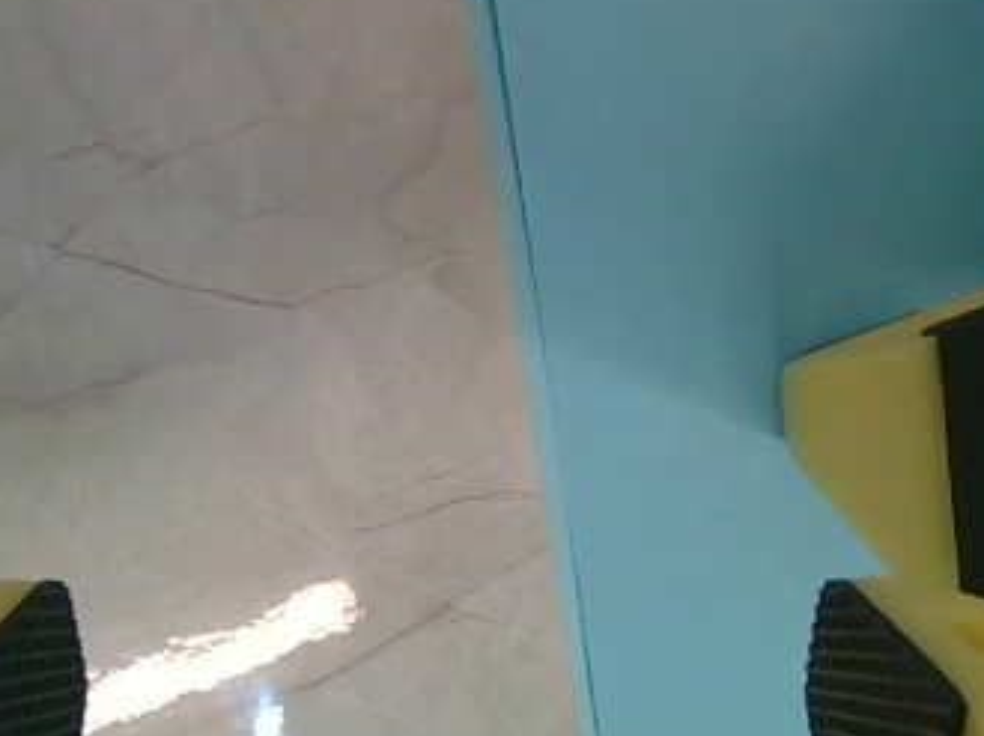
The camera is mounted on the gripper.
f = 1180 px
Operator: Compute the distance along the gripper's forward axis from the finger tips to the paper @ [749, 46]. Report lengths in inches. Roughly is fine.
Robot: 4 in
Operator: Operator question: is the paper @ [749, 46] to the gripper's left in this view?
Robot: no
